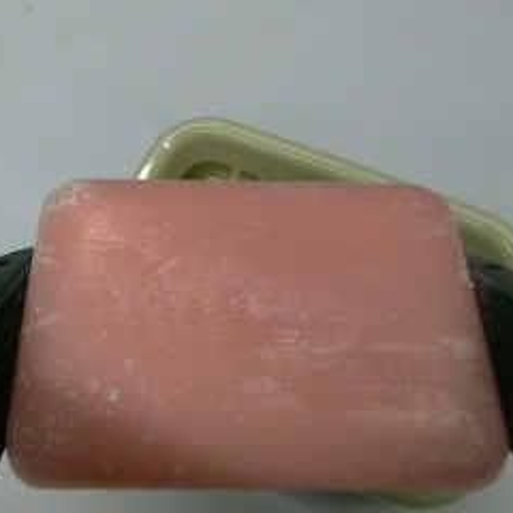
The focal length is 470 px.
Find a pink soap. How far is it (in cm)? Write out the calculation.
Location: (253, 351)
Endpoints: (21, 332), (481, 338)
Size in pixels = √((481 - 21)² + (338 - 332)²) = 460 px
Real size ≈ 7.1 cm
Distance from the camera = focal length · real size / size in pixels = 470 · 7.1 / 460 = 7.3 cm
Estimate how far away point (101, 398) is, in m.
0.07
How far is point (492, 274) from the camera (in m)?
0.08
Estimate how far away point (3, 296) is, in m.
0.08
